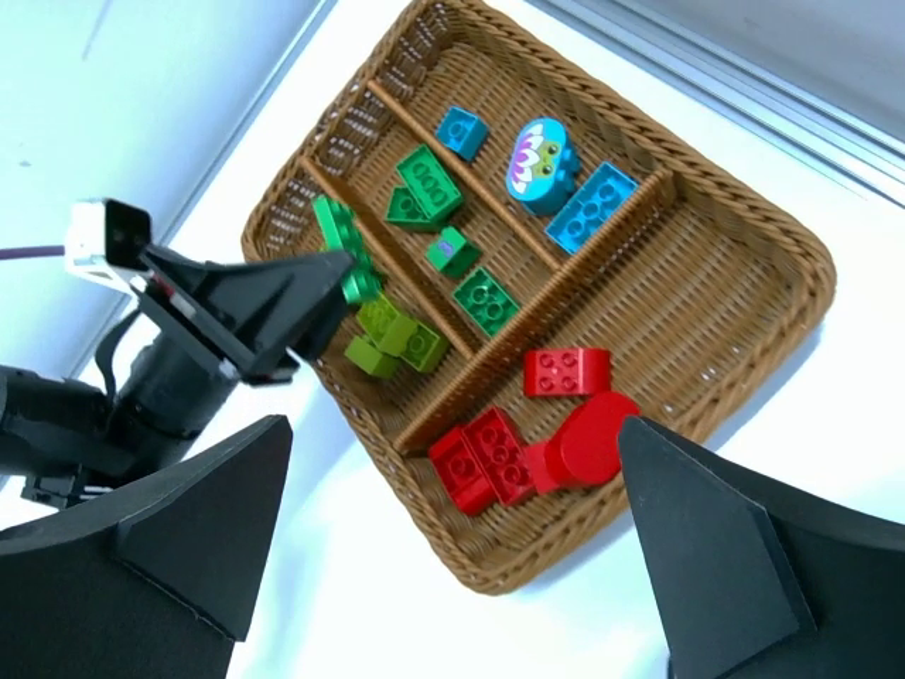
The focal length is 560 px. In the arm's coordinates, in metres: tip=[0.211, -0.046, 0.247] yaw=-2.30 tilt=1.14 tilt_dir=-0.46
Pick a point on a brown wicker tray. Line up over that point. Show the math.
Brown wicker tray: pixel (792, 241)
Where the gripper would land: (651, 448)
Gap right in the image ≈ 0.094 m
Gap up in the image ≈ 0.107 m
Image right, in the arm's axes = (cos(yaw), sin(yaw)) = (cos(-2.30), sin(-2.30)) = (-0.666, -0.746)
Image up, in the arm's axes = (-sin(yaw), cos(yaw)) = (0.746, -0.666)
Move = gap right * image right + gap up * image up = 0.094 * (-0.666, -0.746) + 0.107 * (0.746, -0.666) = (0.017, -0.141) m
New position = tip + move = (0.211, -0.046) + (0.017, -0.141) = (0.228, -0.187) m
Length of the move = sqrt(0.017^2 + (-0.141)^2) = 0.142 m
Already lined up (within 0.02 m)? 0.142 >= 0.02, so no
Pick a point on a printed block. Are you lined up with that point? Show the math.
Printed block: pixel (538, 157)
Where the gripper would land: (651, 448)
Gap right in the image ≈ -0.054 m
Gap up in the image ≈ 0.206 m
Image right, in the arm's axes = (cos(yaw), sin(yaw)) = (cos(-2.30), sin(-2.30)) = (-0.666, -0.746)
Image up, in the arm's axes = (-sin(yaw), cos(yaw)) = (0.746, -0.666)
Move = gap right * image right + gap up * image up = -0.054 * (-0.666, -0.746) + 0.206 * (0.746, -0.666) = (0.190, -0.097) m
New position = tip + move = (0.211, -0.046) + (0.190, -0.097) = (0.401, -0.143) m
Length of the move = sqrt(0.190^2 + (-0.097)^2) = 0.213 m
Lined up (within 0.02 m)? 0.213 >= 0.02, so no
